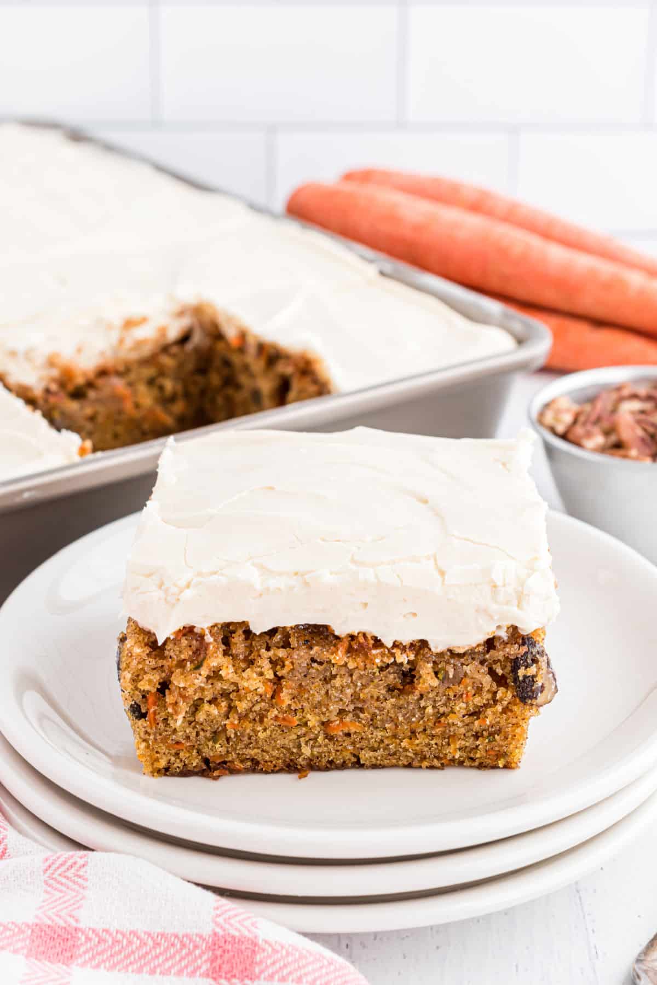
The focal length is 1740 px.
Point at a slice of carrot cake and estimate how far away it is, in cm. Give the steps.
Location: (337, 605)
Opposite edges: (127, 629), (553, 578)
Span in the image = √((553 − 127)² + (629 − 578)²) = 429 px
True span ≈ 7.5 cm
Depth = focal length × true span / span in the image = 1740 × 7.5 / 429 = 30.4 cm
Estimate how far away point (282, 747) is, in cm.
31.0
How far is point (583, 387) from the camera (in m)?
0.436
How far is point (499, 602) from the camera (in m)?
0.295
